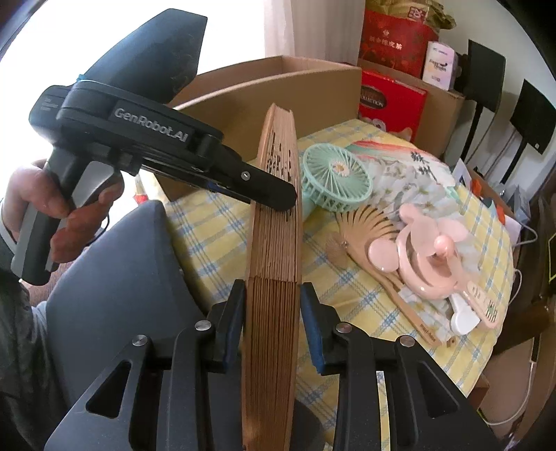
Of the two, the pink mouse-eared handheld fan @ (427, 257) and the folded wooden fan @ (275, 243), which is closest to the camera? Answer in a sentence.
Comparing the pink mouse-eared handheld fan @ (427, 257) and the folded wooden fan @ (275, 243), the smaller distance from the camera belongs to the folded wooden fan.
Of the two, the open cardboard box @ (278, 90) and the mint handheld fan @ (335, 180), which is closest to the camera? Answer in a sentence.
Comparing the open cardboard box @ (278, 90) and the mint handheld fan @ (335, 180), the smaller distance from the camera belongs to the mint handheld fan.
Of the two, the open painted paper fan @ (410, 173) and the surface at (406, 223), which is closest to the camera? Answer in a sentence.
Comparing the open painted paper fan @ (410, 173) and the surface at (406, 223), the smaller distance from the camera belongs to the surface at (406, 223).
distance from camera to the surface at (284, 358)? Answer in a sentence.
The range from the camera to the surface at (284, 358) is 9.9 cm.
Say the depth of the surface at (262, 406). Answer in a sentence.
The estimated depth of the surface at (262, 406) from the camera is 8.6 cm.
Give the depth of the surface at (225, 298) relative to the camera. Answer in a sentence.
The z-distance from the camera to the surface at (225, 298) is 17.7 cm.
